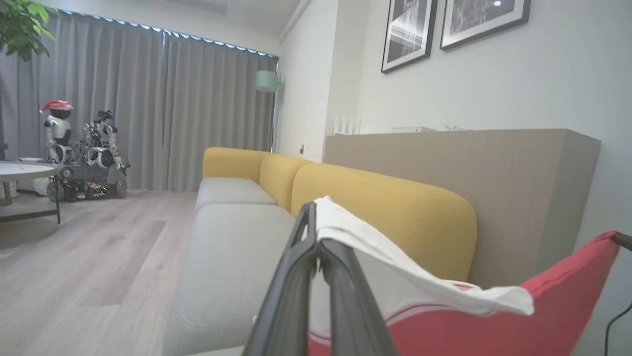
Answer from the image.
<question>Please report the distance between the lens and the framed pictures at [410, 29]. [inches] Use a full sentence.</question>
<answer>The depth of the framed pictures at [410, 29] is 57.5 inches.</answer>
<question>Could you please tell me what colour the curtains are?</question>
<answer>The curtains are grey.</answer>
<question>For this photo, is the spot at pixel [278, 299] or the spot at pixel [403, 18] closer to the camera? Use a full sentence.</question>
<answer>Looking at the spot at pixel [278, 299] and the spot at pixel [403, 18], the camera sits closer to the spot at pixel [278, 299].</answer>
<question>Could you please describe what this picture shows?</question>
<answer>A gripper is holding a piece of red and white fabric beside a sofa in a living room, with robots standing near the curtains in the background.</answer>
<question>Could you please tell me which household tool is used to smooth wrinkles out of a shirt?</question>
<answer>An iron</answer>
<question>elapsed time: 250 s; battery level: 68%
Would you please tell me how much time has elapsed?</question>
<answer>250 s</answer>
